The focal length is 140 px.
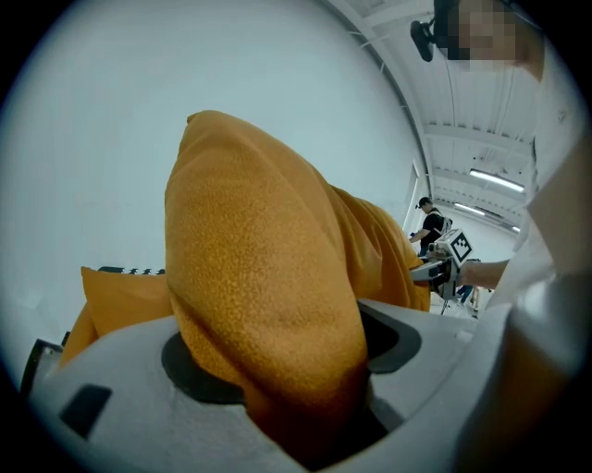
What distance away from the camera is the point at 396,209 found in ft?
4.20

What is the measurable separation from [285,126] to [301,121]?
11.6 cm

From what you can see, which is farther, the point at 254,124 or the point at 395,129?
the point at 395,129

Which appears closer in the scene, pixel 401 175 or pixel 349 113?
pixel 349 113

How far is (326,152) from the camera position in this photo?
83.2 centimetres

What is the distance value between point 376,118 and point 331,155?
2.849ft

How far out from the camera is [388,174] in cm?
150.2

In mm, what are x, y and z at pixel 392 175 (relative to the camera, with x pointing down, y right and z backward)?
(-791, 1288, -1585)

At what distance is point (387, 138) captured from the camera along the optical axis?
49.94 inches

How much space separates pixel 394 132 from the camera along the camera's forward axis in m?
1.36

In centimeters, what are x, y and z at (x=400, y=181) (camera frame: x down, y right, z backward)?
(-84.0, 162.7, -183.4)

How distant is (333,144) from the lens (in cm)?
84.2

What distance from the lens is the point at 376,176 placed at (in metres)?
1.31

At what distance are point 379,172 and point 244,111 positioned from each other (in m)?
1.43

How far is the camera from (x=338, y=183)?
97.9cm

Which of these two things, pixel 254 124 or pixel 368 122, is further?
pixel 368 122

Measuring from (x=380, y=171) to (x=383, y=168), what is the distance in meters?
0.08
